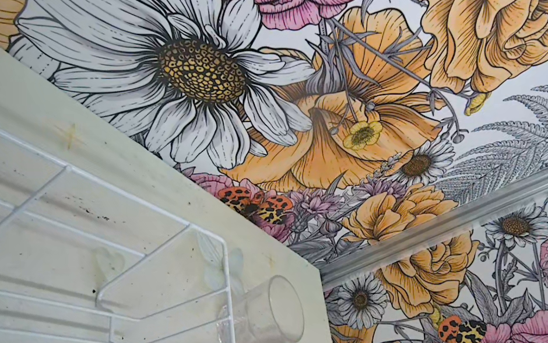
Q: Which is more close to camera, the spot at pixel (499,296) or the spot at pixel (227,68)? Return JSON.
A: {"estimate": "spot at pixel (227,68)"}
Q: Which is more close to camera, the spot at pixel (538,298) or the spot at pixel (515,46)? Return JSON.
A: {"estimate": "spot at pixel (515,46)"}
Q: Which is more close to camera, the spot at pixel (202,282) or the spot at pixel (304,245)? Return JSON.
A: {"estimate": "spot at pixel (202,282)"}
Q: What's the z-distance of the spot at pixel (253,212) from the camera in cm? A rough figure will do. Return JSON.
A: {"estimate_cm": 73}
Q: The spot at pixel (202,282) from the spot at pixel (227,68), distance in cm? A rough figure will do. Return JSON.
A: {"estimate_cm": 26}
